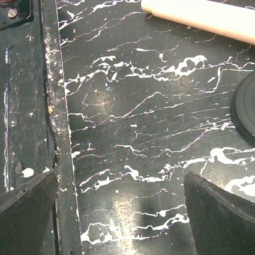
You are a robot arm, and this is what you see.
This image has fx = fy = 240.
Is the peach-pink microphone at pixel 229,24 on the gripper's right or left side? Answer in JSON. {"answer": "right"}
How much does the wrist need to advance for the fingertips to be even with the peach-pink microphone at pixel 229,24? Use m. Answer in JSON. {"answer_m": 0.216}
